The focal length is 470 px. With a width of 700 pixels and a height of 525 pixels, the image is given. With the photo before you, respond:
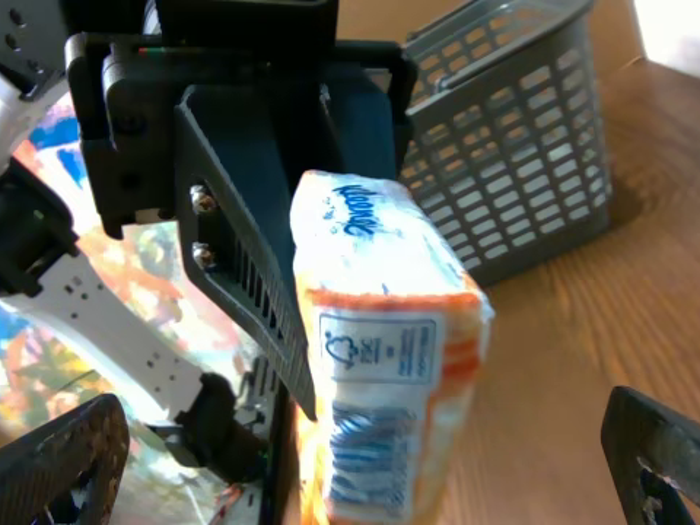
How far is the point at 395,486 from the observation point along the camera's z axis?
0.233 feet

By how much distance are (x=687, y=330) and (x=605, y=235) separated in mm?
172

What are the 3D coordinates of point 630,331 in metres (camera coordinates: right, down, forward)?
(0.281, 0.069, 0.468)

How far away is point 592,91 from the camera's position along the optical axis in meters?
0.474

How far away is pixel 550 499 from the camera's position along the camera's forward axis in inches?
15.59

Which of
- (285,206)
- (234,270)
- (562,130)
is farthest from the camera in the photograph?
(562,130)

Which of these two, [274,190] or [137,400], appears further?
[137,400]

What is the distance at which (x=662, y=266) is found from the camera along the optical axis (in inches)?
19.84

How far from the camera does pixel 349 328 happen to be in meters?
0.061

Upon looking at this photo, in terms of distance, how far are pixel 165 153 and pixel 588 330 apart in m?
0.483

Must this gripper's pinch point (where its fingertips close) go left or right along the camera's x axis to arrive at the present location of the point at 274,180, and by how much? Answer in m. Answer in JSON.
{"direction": "left", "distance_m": 0.018}

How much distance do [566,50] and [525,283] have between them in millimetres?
275

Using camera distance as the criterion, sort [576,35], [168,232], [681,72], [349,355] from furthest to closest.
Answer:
[168,232], [681,72], [576,35], [349,355]

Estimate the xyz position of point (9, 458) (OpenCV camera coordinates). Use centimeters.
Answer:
(-4.8, 2.8, 6.7)

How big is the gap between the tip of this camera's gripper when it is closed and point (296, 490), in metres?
0.513

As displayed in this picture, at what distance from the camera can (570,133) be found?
19.31 inches

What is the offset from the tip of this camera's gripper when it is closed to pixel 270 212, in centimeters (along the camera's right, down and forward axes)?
(-1.8, -4.5, 0.9)

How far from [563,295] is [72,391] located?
1344 mm

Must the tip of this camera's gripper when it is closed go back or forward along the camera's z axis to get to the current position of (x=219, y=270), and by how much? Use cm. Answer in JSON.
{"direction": "forward", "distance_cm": 4.3}

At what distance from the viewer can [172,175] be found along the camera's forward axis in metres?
0.143

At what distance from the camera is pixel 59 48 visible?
19.3 centimetres

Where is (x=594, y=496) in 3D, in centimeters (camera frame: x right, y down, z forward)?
(19.9, 19.0, 38.0)

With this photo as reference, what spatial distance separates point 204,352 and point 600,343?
3.323 ft

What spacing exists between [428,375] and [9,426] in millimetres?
1760

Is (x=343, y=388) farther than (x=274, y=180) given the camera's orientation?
No

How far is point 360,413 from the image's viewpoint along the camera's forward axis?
65 mm
